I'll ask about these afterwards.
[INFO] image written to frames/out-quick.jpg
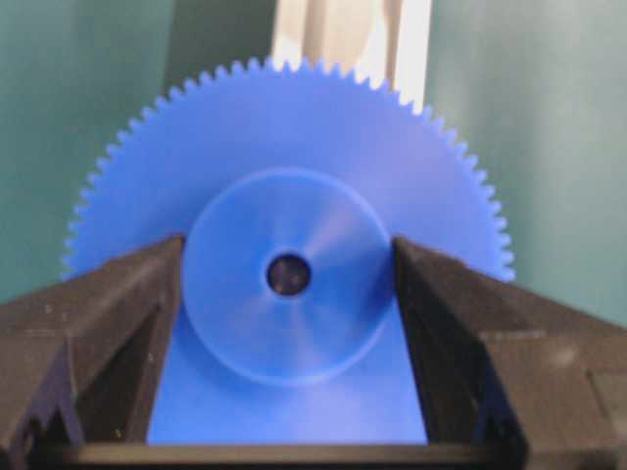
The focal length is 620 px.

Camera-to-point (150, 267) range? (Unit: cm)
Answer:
Around 12.6 centimetres.
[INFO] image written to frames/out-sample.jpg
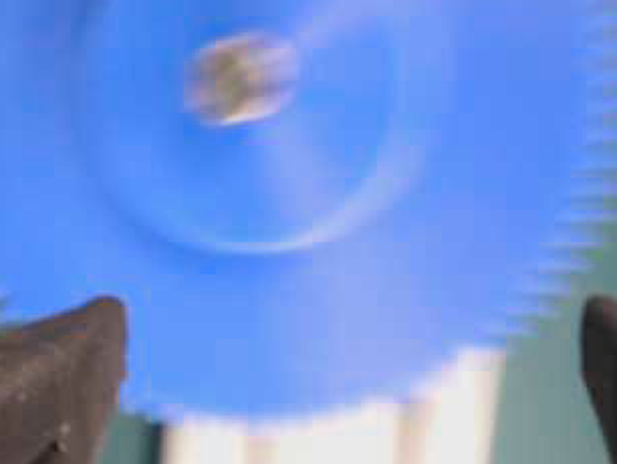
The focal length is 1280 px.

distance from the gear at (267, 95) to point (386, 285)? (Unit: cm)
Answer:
Around 3.8 centimetres.
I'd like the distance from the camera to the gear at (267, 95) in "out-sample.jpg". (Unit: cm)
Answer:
Around 19.8 centimetres.
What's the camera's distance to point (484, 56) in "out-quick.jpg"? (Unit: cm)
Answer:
Around 21.2 centimetres.
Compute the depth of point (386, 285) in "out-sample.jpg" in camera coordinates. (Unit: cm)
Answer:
Around 21.1 centimetres.
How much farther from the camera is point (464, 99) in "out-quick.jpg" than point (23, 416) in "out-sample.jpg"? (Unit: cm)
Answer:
8.4 centimetres.
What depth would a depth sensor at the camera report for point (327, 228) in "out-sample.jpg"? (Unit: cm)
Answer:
Around 20.8 centimetres.
